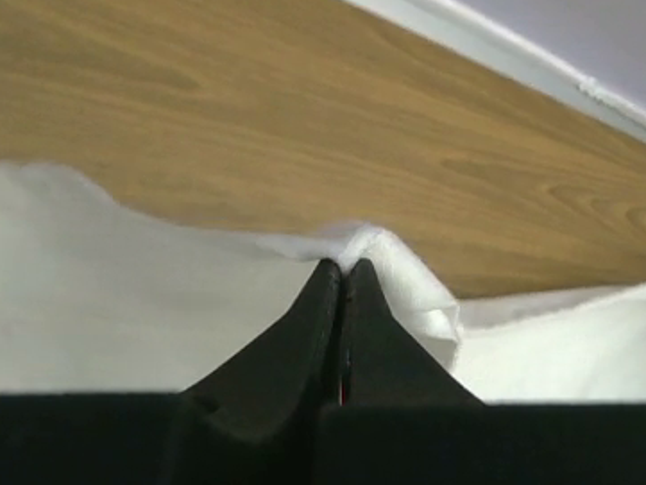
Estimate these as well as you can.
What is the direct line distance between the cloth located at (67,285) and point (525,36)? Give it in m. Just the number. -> 0.323
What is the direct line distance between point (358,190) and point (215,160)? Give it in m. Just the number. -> 0.080
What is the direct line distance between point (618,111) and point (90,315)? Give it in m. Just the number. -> 0.403
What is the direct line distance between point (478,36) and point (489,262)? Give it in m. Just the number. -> 0.139
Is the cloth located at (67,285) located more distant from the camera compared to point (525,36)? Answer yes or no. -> no
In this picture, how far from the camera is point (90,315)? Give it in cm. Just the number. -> 28.9
